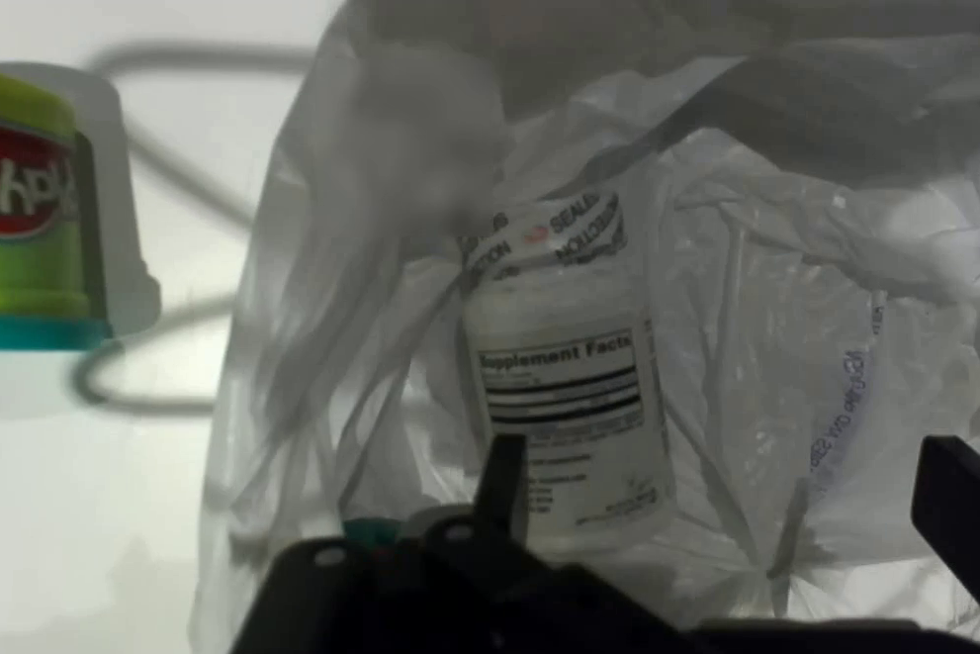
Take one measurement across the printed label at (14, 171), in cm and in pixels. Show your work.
Actual size ~ 2.3 cm
Endpoints: (14, 127), (14, 241)
Size in the image = 241 - 127 = 114 px
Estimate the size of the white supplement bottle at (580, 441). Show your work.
Actual size ~ 6.6 cm
Endpoints: (547, 267), (601, 549)
Size in the image = sqrt((601 - 547)**2 + (549 - 267)**2) = 287 px
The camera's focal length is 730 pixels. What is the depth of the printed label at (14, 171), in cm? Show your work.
Distance = focal length * actual size / size in the image = 730 * 2.3 / 114 = 14.7 cm
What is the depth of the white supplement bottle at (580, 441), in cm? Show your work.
Distance = focal length * actual size / size in the image = 730 * 6.6 / 287 = 16.8 cm
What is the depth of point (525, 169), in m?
0.171
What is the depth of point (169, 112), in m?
0.177
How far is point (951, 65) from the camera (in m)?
0.177
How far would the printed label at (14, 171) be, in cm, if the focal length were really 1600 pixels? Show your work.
Distance = focal length * actual size / size in the image = 1600 * 2.3 / 114 = 32.3 cm
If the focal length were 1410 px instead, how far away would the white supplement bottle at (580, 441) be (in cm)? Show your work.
Distance = focal length * actual size / size in the image = 1410 * 6.6 / 287 = 32.4 cm
